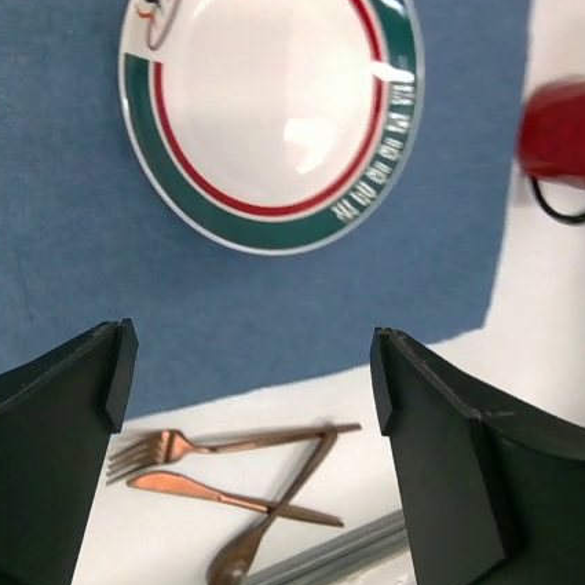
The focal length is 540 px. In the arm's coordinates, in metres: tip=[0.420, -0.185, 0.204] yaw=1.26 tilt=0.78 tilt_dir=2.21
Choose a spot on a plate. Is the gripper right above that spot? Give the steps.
Plate: at (273, 55)
Where the gripper would land: (101, 230)
Offset right in the picture ≈ 0.105 m
Offset up in the picture ≈ 0.097 m
Picture right, in the arm's axes = (cos(yaw), sin(yaw)) = (cos(1.26), sin(1.26)) = (0.306, 0.952)
Picture up, in the arm's axes = (-sin(yaw), cos(yaw)) = (-0.952, 0.306)
Move = offset right * picture right + offset up * picture up = 0.105 * (0.306, 0.952) + 0.097 * (-0.952, 0.306) = (-0.060, 0.130) m
Goal = tip + move = (0.420, -0.185) + (-0.060, 0.130) = (0.360, -0.055) m
Distance to move = sqrt((-0.060)^2 + 0.130^2) = 0.143 m
Lined up (within 0.02 m)? 0.143 >= 0.02, so no
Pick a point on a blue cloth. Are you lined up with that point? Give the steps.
Blue cloth: at (0, 225)
Where the gripper would land: (101, 230)
Offset right in the picture ≈ -0.051 m
Offset up in the picture ≈ 0.007 m
Picture right, in the arm's axes = (cos(yaw), sin(yaw)) = (cos(1.26), sin(1.26)) = (0.306, 0.952)
Picture up, in the arm's axes = (-sin(yaw), cos(yaw)) = (-0.952, 0.306)
Move = offset right * picture right + offset up * picture up = -0.051 * (0.306, 0.952) + 0.007 * (-0.952, 0.306) = (-0.022, -0.046) m
Goal = tip + move = (0.420, -0.185) + (-0.022, -0.046) = (0.398, -0.231) m
Distance to move = sqrt((-0.022)^2 + (-0.046)^2) = 0.051 m
Lined up (within 0.02 m)? 0.051 >= 0.02, so no
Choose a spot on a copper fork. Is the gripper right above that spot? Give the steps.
Copper fork: at (163, 448)
Where the gripper would land: (101, 230)
Offset right in the picture ≈ 0.032 m
Offset up in the picture ≈ -0.154 m
Picture right, in the arm's axes = (cos(yaw), sin(yaw)) = (cos(1.26), sin(1.26)) = (0.306, 0.952)
Picture up, in the arm's axes = (-sin(yaw), cos(yaw)) = (-0.952, 0.306)
Move = offset right * picture right + offset up * picture up = 0.032 * (0.306, 0.952) + (-0.154) * (-0.952, 0.306) = (0.156, -0.017) m
Goal = tip + move = (0.420, -0.185) + (0.156, -0.017) = (0.576, -0.202) m
Distance to move = sqrt(0.156^2 + (-0.017)^2) = 0.157 m
Lined up (within 0.02 m)? 0.157 >= 0.02, so no
